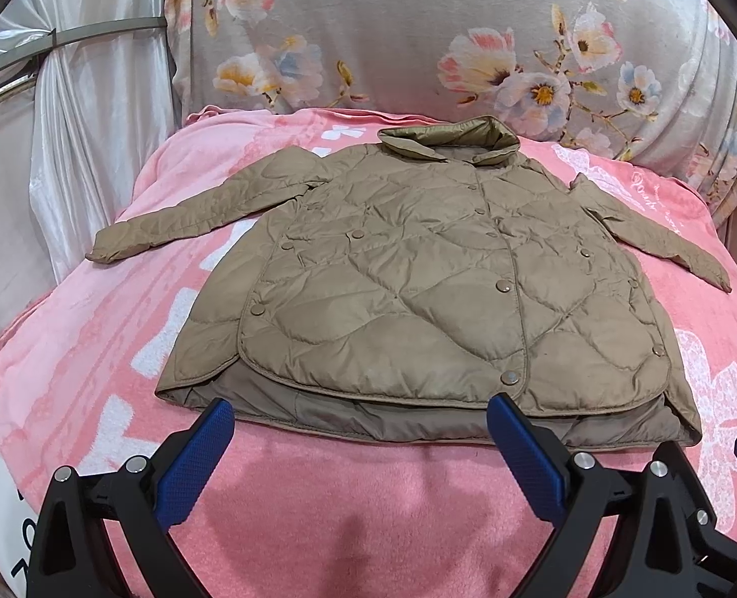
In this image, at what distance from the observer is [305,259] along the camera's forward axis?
305 mm

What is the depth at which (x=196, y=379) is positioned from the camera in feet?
0.675

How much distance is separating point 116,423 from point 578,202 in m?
0.664

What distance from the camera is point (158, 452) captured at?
2.63 inches

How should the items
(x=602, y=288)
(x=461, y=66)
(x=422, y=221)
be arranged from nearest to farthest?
(x=602, y=288)
(x=422, y=221)
(x=461, y=66)

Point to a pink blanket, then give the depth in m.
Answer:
[107,342], 0.255 m

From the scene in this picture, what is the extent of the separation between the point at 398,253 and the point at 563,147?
0.724 meters

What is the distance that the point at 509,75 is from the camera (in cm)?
50.8

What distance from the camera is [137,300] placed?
30.4cm

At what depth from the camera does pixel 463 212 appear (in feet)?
1.190

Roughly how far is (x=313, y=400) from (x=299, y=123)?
701 millimetres

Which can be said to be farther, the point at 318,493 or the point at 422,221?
the point at 422,221

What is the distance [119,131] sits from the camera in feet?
1.376

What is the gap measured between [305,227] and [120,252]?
31.0cm

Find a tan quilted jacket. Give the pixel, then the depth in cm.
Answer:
(409, 292), 24.8 cm

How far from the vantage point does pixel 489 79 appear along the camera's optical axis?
53.0 centimetres

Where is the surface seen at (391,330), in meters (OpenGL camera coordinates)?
(0.016, -0.022, -0.219)

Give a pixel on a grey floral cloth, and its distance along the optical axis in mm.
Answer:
(459,51), 487 mm

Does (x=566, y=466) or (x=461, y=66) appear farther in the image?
(x=461, y=66)

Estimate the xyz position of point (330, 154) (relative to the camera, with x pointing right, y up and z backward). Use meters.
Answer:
(-0.072, 0.282, -0.555)
